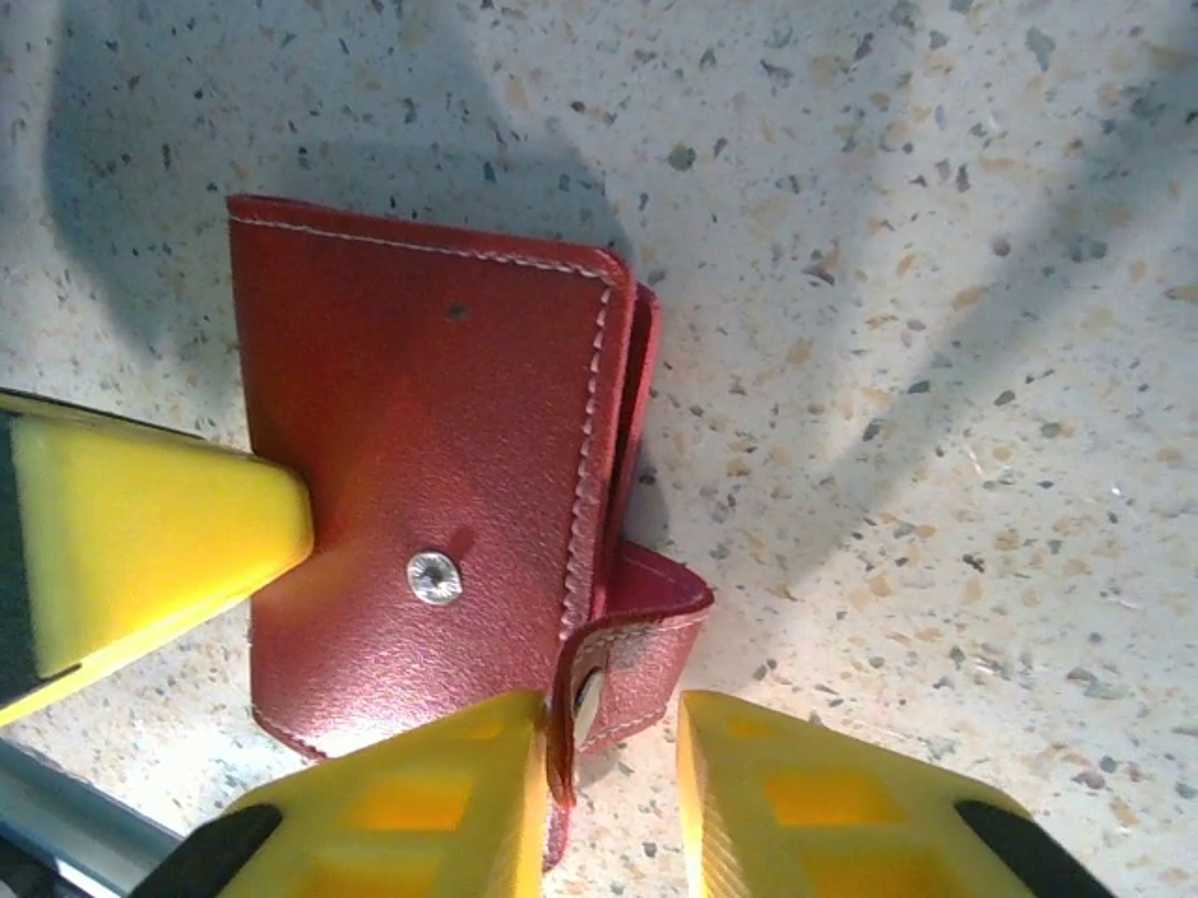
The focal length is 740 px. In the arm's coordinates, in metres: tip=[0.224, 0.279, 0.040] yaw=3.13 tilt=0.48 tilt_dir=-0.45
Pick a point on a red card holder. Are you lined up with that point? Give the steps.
Red card holder: pixel (446, 378)
Going straight down, the gripper lands at: (647, 682)
Error right in the image ≈ -0.030 m
Error up in the image ≈ 0.042 m
Image right, in the arm's axes = (cos(yaw), sin(yaw)) = (cos(3.13), sin(3.13)) = (-1.000, 0.012)
Image up, in the arm's axes = (-sin(yaw), cos(yaw)) = (-0.012, -1.000)
Move = error right × image right + error up × image up = -0.030 × (-1.000, 0.012) + 0.042 × (-0.012, -1.000) = (0.029, -0.042) m
New position = tip + move = (0.224, 0.279) + (0.029, -0.042) = (0.253, 0.237) m
Distance to move = √(0.029² + (-0.042)²) = 0.051 m
Lined up (within 0.02 m)? 0.051 ≥ 0.02, so no
